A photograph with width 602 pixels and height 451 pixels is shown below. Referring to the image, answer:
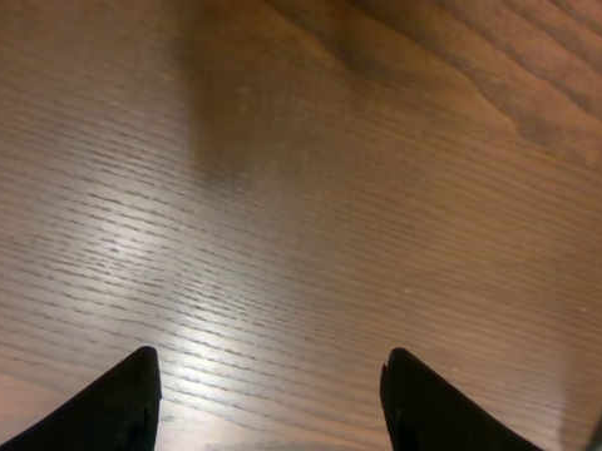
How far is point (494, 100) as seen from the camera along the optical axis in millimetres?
178

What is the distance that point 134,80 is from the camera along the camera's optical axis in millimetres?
146

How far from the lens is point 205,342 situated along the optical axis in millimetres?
189

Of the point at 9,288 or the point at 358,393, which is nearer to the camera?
the point at 9,288

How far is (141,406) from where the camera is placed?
8.5 cm

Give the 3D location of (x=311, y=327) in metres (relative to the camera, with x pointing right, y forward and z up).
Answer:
(0.005, 0.198, -0.049)

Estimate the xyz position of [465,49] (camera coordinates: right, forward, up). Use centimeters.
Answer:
(6.6, 16.8, 7.1)

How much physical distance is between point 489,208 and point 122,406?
0.176 m

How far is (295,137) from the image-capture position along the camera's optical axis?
0.166 m

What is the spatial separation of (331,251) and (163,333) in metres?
0.086

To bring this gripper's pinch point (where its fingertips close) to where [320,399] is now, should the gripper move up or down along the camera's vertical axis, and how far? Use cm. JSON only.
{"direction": "down", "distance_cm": 5.7}

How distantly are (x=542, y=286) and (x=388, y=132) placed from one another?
0.119 metres

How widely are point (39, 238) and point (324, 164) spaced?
0.398ft

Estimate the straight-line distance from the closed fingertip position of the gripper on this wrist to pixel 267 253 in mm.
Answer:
88

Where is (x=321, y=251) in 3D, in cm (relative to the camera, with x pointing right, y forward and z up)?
(0.9, 18.5, -1.2)

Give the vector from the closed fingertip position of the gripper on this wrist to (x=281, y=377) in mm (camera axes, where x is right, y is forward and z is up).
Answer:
(-1, 109, -43)

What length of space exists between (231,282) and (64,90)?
0.333 feet

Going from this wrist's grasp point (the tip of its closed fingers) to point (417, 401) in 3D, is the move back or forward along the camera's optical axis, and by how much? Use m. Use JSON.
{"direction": "back", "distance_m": 0.019}

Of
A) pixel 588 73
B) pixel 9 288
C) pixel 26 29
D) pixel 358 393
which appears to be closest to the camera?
pixel 26 29

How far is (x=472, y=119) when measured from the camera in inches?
7.05

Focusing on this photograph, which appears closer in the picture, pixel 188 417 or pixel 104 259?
pixel 104 259

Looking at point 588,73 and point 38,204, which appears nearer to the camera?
point 38,204

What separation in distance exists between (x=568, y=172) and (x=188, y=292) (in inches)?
7.19

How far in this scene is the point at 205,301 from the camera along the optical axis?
0.597 feet

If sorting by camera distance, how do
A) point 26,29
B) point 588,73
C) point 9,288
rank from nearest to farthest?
point 26,29
point 9,288
point 588,73

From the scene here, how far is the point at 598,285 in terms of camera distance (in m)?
0.224

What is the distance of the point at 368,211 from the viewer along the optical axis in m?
0.183
